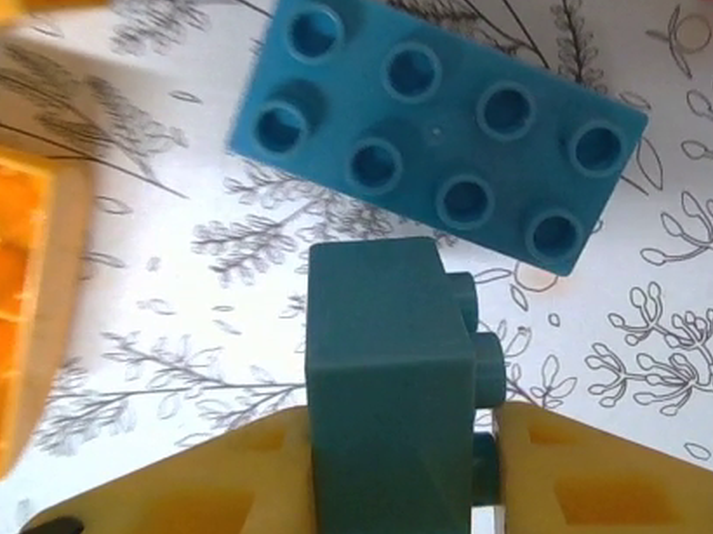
### A laser rangefinder at the camera fires one pulse that strikes both the flat blue eight-stud brick at pixel (435, 119) and the small blue brick at pixel (392, 406). Does the reflection off the flat blue eight-stud brick at pixel (435, 119) come back earlier?
1: yes
2: no
2

### If the gripper traveled in a straight line from the camera to each object, which trip would be shorter, the small blue brick at pixel (392, 406) or the flat blue eight-stud brick at pixel (435, 119)?
1: the small blue brick
2: the flat blue eight-stud brick
1

